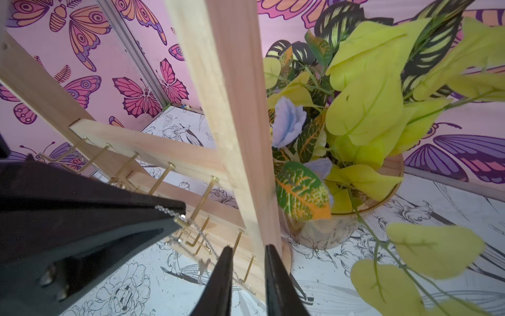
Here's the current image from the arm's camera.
fingertip move to the light wooden ladder-like stand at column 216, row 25 (m; use signs: + is right and down and forward): [-0.008, -0.095, -0.010]
